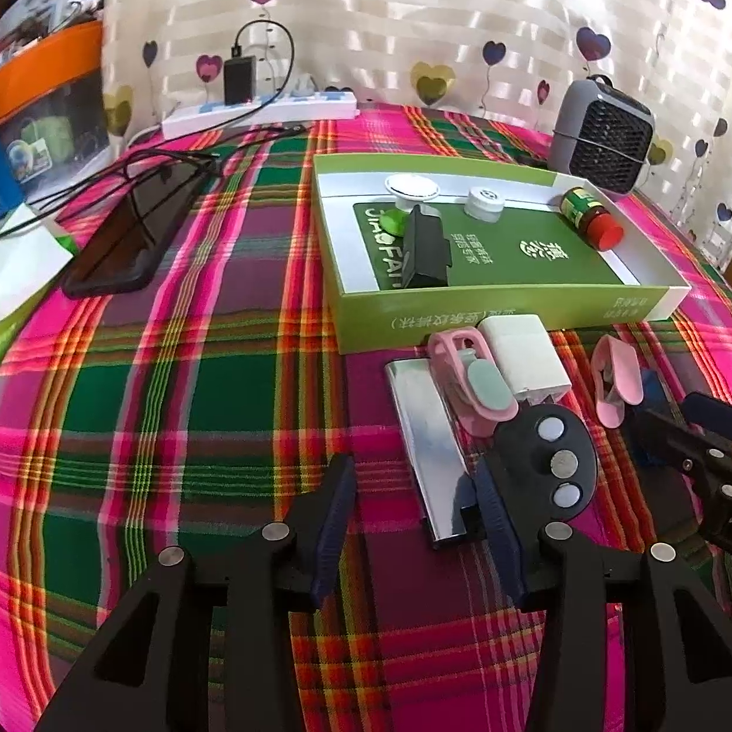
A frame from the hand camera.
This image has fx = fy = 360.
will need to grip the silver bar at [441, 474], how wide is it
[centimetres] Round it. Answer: 2
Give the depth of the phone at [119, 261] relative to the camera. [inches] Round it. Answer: 6
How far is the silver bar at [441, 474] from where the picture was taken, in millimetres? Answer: 125
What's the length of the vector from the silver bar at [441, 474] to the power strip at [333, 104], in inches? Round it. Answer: 17
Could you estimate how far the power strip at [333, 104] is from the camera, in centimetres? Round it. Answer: 35
